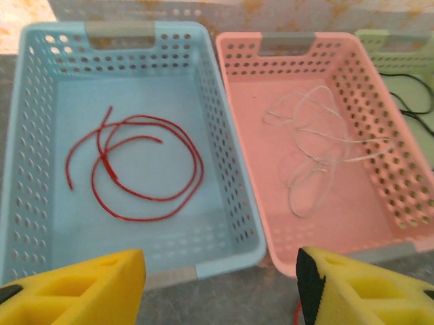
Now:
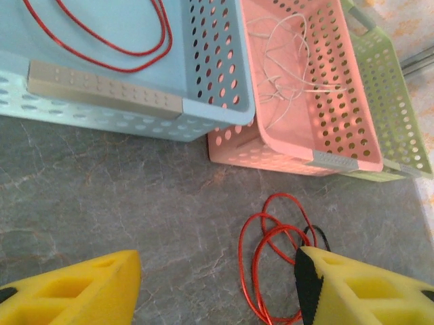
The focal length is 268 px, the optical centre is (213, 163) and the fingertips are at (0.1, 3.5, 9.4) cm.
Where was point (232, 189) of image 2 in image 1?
[284, 287]
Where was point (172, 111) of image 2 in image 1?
[189, 279]
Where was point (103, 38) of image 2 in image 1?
[148, 196]
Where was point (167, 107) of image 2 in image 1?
[184, 279]
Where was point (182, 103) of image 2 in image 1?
[195, 270]
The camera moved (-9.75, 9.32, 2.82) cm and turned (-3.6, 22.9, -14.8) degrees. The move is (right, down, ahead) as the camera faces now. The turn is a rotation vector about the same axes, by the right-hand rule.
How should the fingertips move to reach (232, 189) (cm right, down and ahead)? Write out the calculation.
In image 1: (284, 287)
Lens distortion: small
With the camera's turn undone = (284, 287) rotated by (3.6, -22.9, 14.8) degrees = (145, 267)
Disparity in x = 145 - 232 = -87 px
Pixels from centre = 145 - 213 = -68 px
Depth = (focal length · move right - pixels from centre · move ahead) / disparity = (268 · (-9.75) - (-68) · 2.82) / (-87) = (-2613 - (-191.76)) / (-87) = -2421.24 / (-87) = 27.8 cm
Right of the camera = (x - centre x) · depth / focal length = (232 - 213) · 27.8 / 268 = 2.0 cm
Down from the camera = (y - centre y) · depth / focal length = (189 - 163) · 27.8 / 268 = 2.7 cm
Offset = (right, down, depth) - fingertips = (2.0, 2.7, 27.8) - (0.1, 3.5, 9.4) = (1.9, -0.8, 18.4) cm
Between the fingers? no
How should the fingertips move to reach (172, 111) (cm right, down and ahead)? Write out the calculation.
In image 1: (189, 279)
Lens distortion: small
With the camera's turn undone = (189, 279) rotated by (3.6, -22.9, 14.8) degrees = (41, 249)
Disparity in y = 249 - 111 = 138 px
Pixels from centre = 249 - 163 = 86 px
Depth = (focal length · move down - pixels from centre · move ahead) / disparity = (268 · 9.32 - 86 · 2.82) / 138 = (2497.76 - 242.52) / 138 = 2255.24 / 138 = 16.3 cm
Right of the camera = (x - centre x) · depth / focal length = (172 - 213) · 16.3 / 268 = -2.5 cm
Down from the camera = (y - centre y) · depth / focal length = (111 - 163) · 16.3 / 268 = -3.2 cm
Offset = (right, down, depth) - fingertips = (-2.5, -3.2, 16.3) - (0.1, 3.5, 9.4) = (-2.6, -6.7, 6.9) cm
Between the fingers? no
